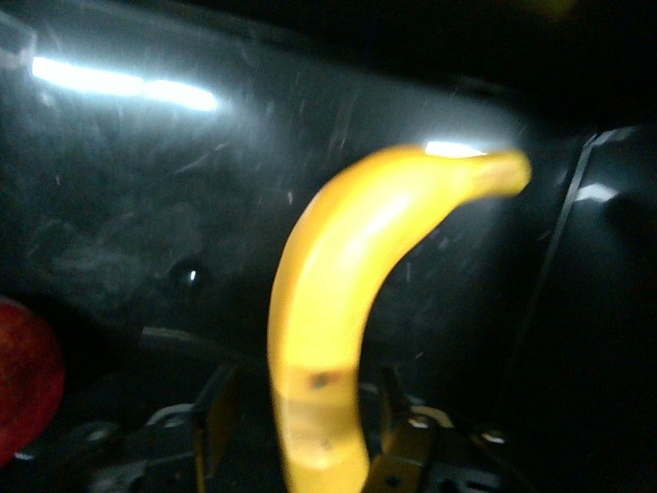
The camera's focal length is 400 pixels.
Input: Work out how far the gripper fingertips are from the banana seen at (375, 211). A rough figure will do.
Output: Around 86 millimeters, I'd say.
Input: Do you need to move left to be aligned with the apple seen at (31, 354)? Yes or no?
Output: yes
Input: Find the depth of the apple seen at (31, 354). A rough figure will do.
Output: Estimated at 153 millimeters.
